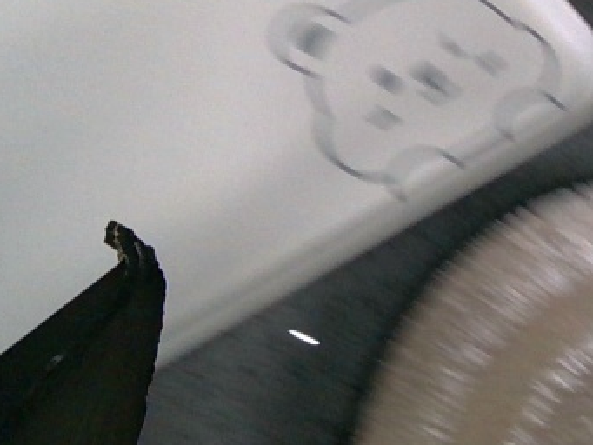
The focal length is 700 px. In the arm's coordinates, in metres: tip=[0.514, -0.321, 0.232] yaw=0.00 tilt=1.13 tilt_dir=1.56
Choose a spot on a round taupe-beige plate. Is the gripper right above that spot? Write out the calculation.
Round taupe-beige plate: at (567, 383)
Where the gripper would land: (389, 426)
Gap right in the image ≈ 0.060 m
Gap up in the image ≈ 0.017 m
Image right, in the arm's axes = (cos(yaw), sin(yaw)) = (cos(0.00), sin(0.00)) = (1.000, 0.000)
Image up, in the arm's axes = (-sin(yaw), cos(yaw)) = (0.000, 1.000)
Move = gap right · image right + gap up · image up = 0.060 · (1.000, 0.000) + 0.017 · (0.000, 1.000) = (0.060, 0.017) m
New position = tip + move = (0.514, -0.321) + (0.060, 0.017) = (0.574, -0.304) m
Length of the move = √(0.060² + 0.017²) = 0.062 m
Lined up (within 0.02 m)? 0.062 ≥ 0.02, so no
